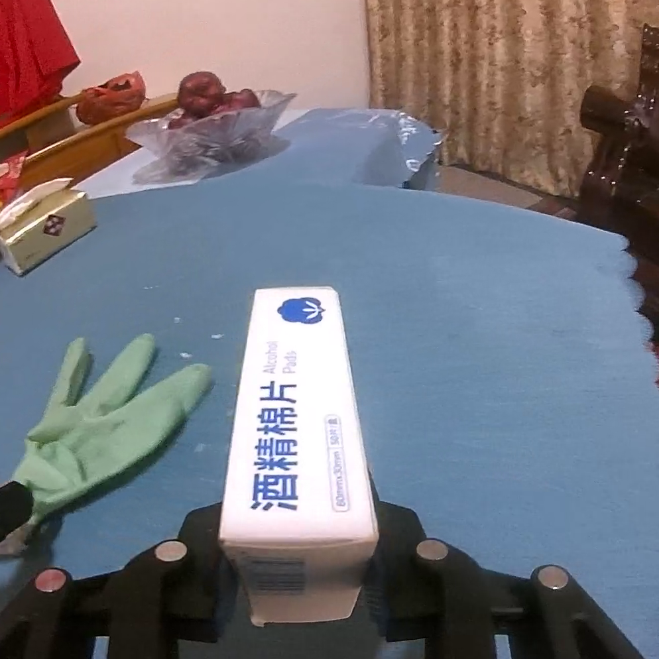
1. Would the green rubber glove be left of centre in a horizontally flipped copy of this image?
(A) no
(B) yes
(A)
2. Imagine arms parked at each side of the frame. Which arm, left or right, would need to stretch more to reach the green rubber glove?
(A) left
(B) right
(B)
